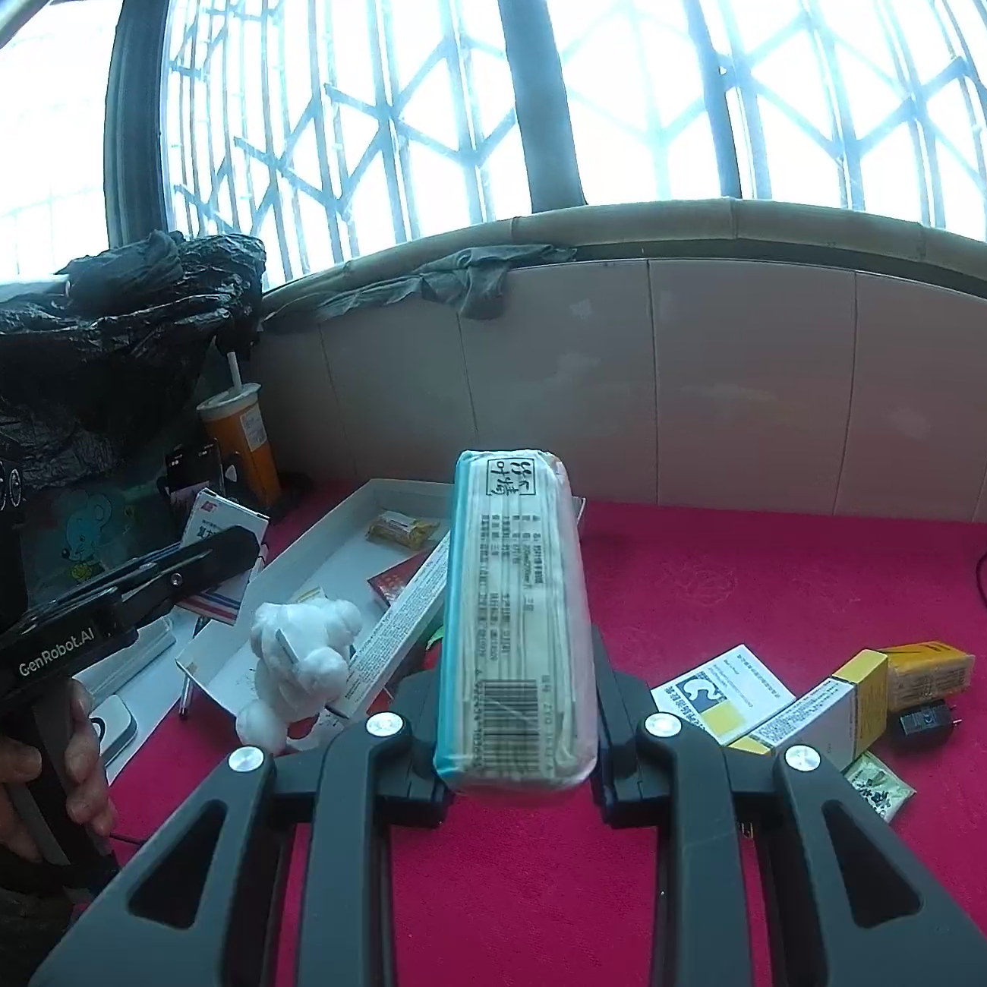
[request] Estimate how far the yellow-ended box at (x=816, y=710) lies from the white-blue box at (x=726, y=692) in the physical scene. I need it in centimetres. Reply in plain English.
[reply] Straight-line distance, the white-blue box at (x=726, y=692) to the yellow-ended box at (x=816, y=710): 5.2 cm.
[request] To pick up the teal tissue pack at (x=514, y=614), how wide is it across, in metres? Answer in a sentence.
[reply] A grasp on the teal tissue pack at (x=514, y=614) requires a jaw opening of about 0.027 m.
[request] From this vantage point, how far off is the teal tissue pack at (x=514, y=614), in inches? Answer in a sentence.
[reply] From the viewpoint of this photo, the teal tissue pack at (x=514, y=614) is 3.3 in away.
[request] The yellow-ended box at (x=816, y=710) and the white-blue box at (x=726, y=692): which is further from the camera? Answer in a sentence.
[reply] From the camera's viewpoint, the farther of the yellow-ended box at (x=816, y=710) and the white-blue box at (x=726, y=692) is the white-blue box.
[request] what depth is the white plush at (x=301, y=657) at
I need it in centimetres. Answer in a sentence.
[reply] The distance from the camera to the white plush at (x=301, y=657) is 21.8 cm.
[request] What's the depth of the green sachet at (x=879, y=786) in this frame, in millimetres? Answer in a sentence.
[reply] The estimated depth of the green sachet at (x=879, y=786) from the camera is 172 mm.
